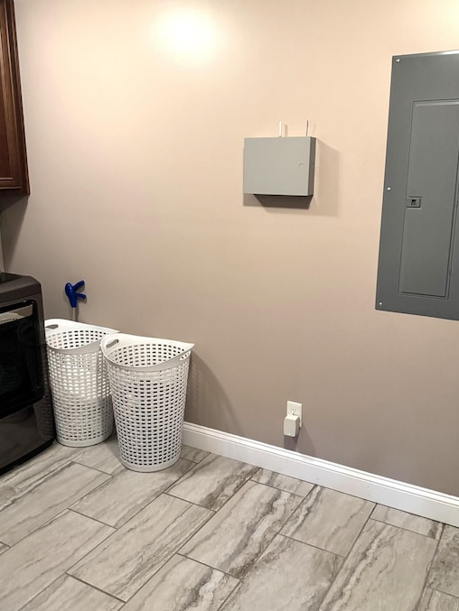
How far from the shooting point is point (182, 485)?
8.07 ft

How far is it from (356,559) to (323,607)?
0.90 feet

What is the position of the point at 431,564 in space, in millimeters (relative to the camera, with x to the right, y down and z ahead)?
(731, 939, 1966)

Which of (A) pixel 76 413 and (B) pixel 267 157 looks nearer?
(B) pixel 267 157

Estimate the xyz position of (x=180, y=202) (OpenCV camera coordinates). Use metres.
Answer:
(-0.23, -0.48, 2.54)

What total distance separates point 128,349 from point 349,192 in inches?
52.9

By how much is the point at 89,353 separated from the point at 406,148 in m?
1.70

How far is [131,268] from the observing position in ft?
9.10

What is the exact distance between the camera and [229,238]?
2.45m

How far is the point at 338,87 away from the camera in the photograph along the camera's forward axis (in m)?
2.08

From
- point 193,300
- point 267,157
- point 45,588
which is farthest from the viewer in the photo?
point 193,300

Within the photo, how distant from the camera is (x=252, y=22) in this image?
219cm

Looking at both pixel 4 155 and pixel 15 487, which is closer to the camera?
pixel 15 487

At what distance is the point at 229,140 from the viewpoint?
7.71 ft

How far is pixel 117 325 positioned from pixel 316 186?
1.32 metres

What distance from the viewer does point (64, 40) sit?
2677 mm

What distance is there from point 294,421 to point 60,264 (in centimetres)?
154

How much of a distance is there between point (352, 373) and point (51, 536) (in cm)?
135

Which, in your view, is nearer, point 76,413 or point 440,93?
point 440,93

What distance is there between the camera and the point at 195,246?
2553 millimetres

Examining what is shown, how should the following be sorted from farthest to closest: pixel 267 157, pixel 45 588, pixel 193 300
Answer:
pixel 193 300 → pixel 267 157 → pixel 45 588

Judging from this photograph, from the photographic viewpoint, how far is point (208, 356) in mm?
2650

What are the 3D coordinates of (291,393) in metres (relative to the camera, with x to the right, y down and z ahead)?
(0.28, 0.40, 2.46)
